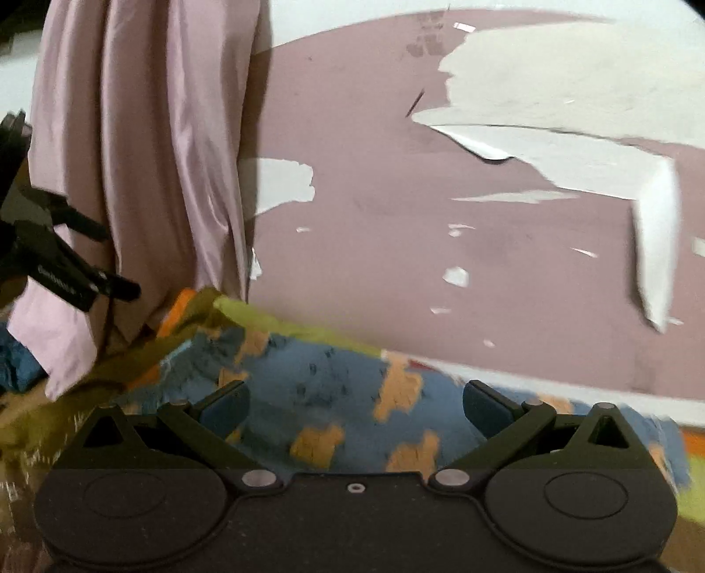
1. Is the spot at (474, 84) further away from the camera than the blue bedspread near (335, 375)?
no
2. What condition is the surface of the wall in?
The wall's surface is damaged, with its pinkish covering torn and peeling away to show white patches.
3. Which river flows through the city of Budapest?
The Danube flows through Budapest.
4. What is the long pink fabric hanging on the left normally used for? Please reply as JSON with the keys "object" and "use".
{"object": "curtain", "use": "covering a window or opening to block light and give privacy"}
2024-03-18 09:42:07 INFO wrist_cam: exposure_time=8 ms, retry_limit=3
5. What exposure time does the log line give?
The log line gives an exposure time of 8 ms.
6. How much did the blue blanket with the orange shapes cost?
I can't tell what the blanket cost from a photo.
